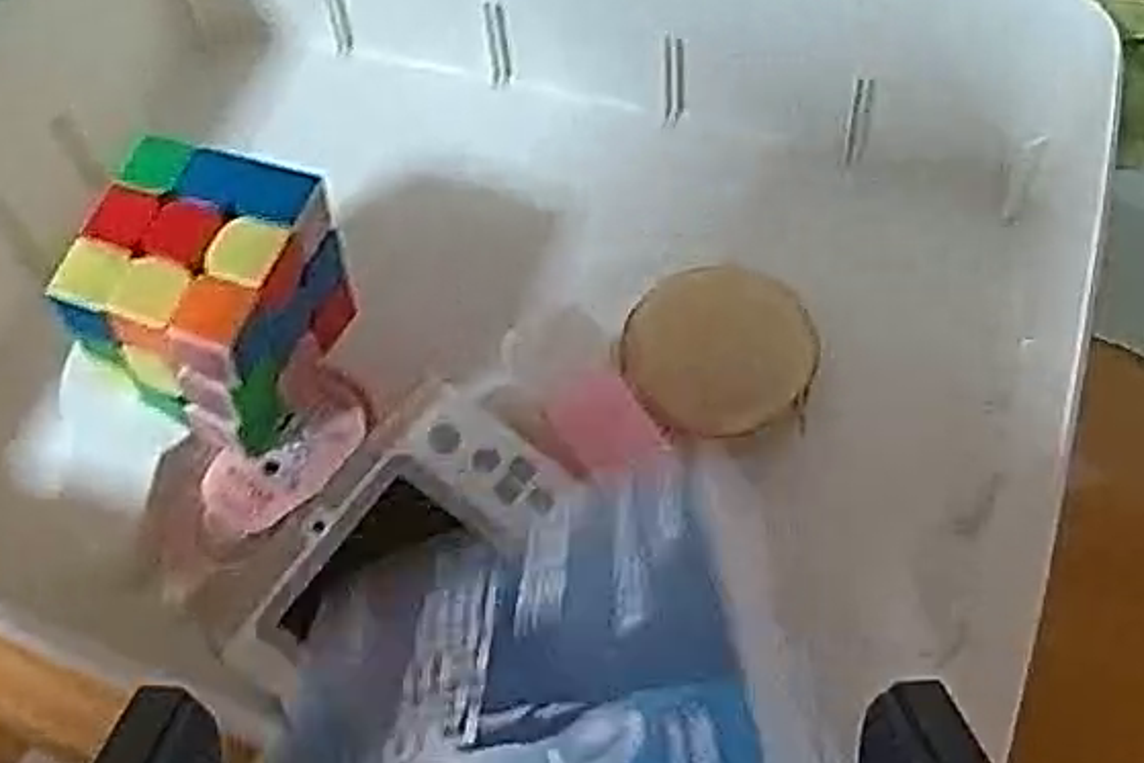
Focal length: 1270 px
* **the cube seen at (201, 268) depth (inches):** 11.7
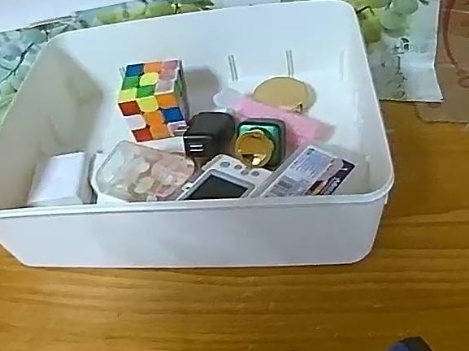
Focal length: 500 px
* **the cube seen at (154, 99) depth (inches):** 17.5
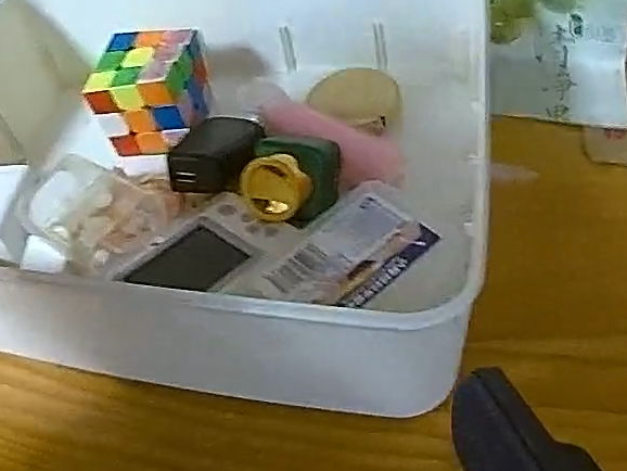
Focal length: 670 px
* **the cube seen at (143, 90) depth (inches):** 14.4
